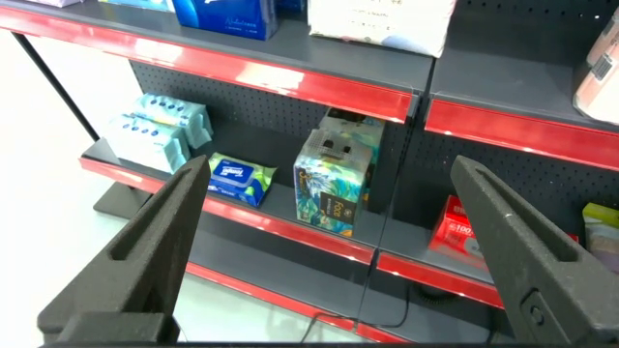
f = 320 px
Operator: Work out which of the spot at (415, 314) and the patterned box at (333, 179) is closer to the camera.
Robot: the patterned box at (333, 179)
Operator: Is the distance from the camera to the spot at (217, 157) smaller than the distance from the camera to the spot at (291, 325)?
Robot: yes
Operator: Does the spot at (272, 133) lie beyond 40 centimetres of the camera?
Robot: yes
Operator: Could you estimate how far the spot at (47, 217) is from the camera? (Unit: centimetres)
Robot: roughly 135.4 centimetres
